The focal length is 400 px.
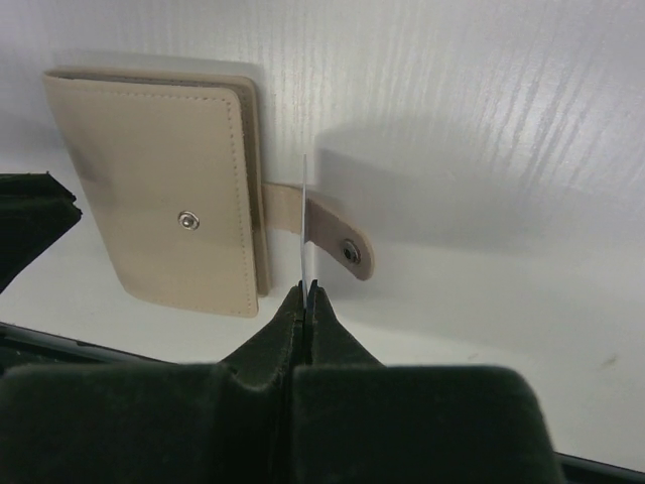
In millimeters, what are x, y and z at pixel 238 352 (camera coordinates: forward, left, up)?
(87, 19, -24)

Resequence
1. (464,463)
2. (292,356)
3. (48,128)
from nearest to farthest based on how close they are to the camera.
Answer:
(464,463), (292,356), (48,128)

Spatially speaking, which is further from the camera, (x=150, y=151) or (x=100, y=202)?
(x=100, y=202)

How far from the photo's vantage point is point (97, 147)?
152 millimetres

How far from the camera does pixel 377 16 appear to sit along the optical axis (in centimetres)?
12.1

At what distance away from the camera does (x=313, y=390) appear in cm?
3.3

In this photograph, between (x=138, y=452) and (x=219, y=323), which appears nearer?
(x=138, y=452)

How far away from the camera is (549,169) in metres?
0.139

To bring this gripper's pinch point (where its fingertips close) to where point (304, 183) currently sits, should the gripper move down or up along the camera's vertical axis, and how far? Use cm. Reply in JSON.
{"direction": "up", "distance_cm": 4.4}

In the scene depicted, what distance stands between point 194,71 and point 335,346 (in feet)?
0.367

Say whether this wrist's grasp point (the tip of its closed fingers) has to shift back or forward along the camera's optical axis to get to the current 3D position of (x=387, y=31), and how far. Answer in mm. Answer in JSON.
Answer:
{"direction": "back", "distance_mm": 26}

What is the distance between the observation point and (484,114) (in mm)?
132

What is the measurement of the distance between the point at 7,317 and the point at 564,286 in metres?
0.332

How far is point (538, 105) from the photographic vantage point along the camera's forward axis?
12.8 centimetres

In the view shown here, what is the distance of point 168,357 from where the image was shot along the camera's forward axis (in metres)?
0.255

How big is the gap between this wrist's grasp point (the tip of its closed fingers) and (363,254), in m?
0.026

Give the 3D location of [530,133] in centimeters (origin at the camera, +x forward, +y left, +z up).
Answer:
(13.3, -7.0, 3.7)

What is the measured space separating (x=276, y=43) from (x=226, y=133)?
0.034 metres

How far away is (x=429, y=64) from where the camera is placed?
12.6 cm

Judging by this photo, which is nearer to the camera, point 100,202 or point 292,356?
point 292,356

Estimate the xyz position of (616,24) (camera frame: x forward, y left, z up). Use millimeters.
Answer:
(112, -83, 63)

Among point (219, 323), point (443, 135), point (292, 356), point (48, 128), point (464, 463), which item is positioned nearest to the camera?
point (464, 463)

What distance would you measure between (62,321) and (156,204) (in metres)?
0.153

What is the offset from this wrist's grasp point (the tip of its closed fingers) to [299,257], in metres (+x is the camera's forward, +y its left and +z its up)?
(0.035, 0.006, 0.013)

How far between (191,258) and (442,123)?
0.380 feet

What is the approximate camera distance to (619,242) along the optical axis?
150 millimetres
